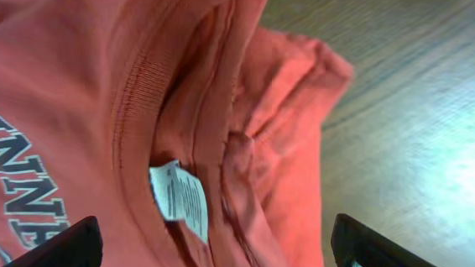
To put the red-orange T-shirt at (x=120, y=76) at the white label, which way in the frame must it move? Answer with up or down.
Down
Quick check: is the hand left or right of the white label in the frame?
Right
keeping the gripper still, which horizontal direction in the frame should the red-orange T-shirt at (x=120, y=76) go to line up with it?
Right
